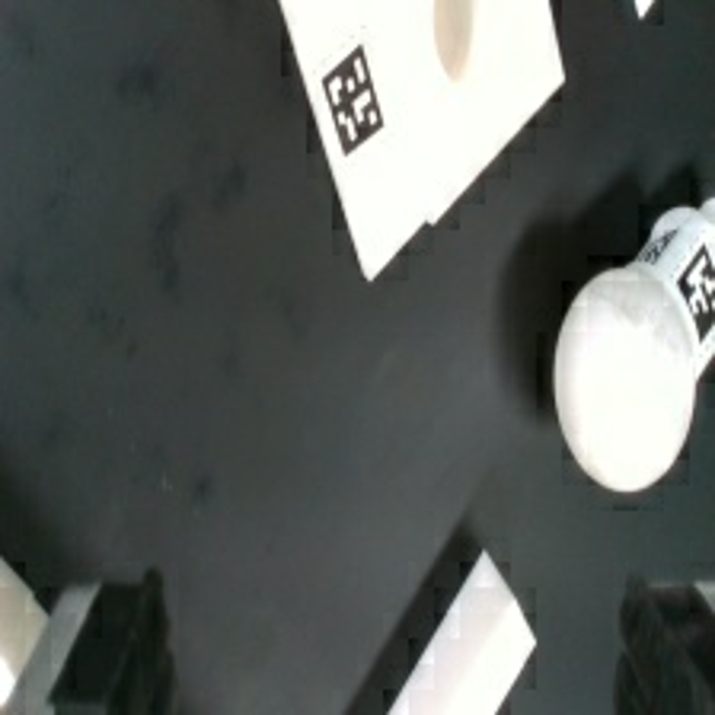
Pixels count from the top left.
> Which one is closer up, pixel (470, 170) or pixel (556, 470)?
A. pixel (470, 170)
B. pixel (556, 470)
A
> Which one is closer up, pixel (566, 228) or pixel (620, 438)?
A. pixel (620, 438)
B. pixel (566, 228)
A
> What's the distance to pixel (572, 260) from the camera position?
A. 26.3cm
B. 13.2cm
C. 3.3cm
D. 6.6cm
A
> Taking depth into account, what's the distance between pixel (620, 438) and pixel (566, 228)?
A. 6.9cm
B. 10.8cm
C. 17.1cm
D. 27.0cm
A
> Estimate the distance that separates pixel (556, 470) and pixel (470, 170).
A. 6.5cm
B. 14.8cm
C. 22.3cm
D. 9.8cm
B
> Is pixel (614, 75) nearer than 40cm to the camera or not?
A. No
B. Yes
B
